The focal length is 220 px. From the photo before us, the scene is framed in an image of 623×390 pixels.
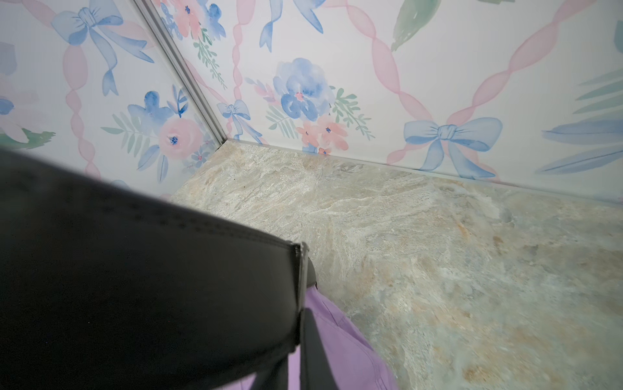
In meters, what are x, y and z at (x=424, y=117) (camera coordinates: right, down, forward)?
(0.232, -0.133, 0.400)

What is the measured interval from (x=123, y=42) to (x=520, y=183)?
913 millimetres

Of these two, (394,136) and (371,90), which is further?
(394,136)

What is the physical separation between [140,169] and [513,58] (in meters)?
0.83

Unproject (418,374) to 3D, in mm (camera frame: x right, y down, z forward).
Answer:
(146, 202, 262)

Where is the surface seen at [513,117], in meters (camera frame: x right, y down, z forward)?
(0.331, -0.110, 0.334)

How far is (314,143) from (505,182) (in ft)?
1.33

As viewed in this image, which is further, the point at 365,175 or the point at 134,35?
the point at 134,35

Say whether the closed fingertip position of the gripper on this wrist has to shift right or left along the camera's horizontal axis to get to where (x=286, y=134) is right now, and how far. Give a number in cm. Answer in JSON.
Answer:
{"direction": "left", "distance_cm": 3.5}

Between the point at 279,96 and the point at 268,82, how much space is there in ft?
0.13

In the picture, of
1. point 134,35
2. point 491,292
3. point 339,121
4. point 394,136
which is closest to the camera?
point 491,292

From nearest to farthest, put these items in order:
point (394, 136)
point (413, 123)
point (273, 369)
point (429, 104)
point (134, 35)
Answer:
1. point (273, 369)
2. point (429, 104)
3. point (413, 123)
4. point (394, 136)
5. point (134, 35)

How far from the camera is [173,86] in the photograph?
0.66m

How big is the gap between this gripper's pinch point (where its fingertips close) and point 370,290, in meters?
0.28

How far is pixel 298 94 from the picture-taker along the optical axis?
51.4 cm

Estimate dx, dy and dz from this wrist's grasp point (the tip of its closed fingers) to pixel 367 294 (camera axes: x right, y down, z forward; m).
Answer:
(0.106, 0.091, 0.238)

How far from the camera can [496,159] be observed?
385 millimetres

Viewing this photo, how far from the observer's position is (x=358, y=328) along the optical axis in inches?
12.16

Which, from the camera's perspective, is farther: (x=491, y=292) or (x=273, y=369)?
(x=491, y=292)

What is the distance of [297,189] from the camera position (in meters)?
0.52

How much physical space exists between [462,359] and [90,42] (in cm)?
87.7

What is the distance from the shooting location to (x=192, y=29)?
54.7cm

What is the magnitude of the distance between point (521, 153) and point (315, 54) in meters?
0.39

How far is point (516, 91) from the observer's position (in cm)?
31.2

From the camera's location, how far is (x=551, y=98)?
0.30 metres

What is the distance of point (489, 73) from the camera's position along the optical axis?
31.3 centimetres

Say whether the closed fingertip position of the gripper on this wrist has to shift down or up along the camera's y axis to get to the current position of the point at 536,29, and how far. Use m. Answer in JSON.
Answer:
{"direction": "up", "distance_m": 0.237}
